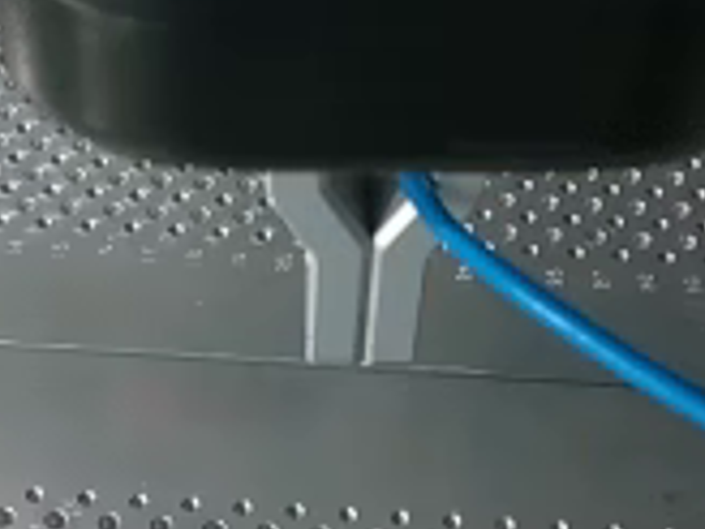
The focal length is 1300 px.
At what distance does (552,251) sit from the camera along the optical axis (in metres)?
0.59

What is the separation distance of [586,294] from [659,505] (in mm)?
104

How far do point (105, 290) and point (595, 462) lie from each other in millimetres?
216

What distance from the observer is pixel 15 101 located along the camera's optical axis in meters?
0.63

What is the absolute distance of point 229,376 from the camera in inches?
21.01

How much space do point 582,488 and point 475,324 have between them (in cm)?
8.6

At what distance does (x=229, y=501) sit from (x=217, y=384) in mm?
54

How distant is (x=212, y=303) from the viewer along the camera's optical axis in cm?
55.9

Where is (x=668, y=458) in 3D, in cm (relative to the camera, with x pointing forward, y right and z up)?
(52.5, 12.4, -7.6)

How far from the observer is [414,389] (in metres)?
0.54

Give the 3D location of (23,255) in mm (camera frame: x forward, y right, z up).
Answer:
(568, -145, 4)

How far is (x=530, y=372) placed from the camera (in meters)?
0.55

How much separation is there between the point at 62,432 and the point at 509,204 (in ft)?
0.76

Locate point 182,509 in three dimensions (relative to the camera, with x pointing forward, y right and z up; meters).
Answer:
(0.492, -0.064, -0.093)

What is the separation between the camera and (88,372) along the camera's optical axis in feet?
1.74

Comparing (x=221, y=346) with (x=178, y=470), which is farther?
(x=221, y=346)

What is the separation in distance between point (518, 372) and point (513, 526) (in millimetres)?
72

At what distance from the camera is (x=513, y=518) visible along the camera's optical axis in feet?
1.65

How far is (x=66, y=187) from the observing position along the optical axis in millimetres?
597
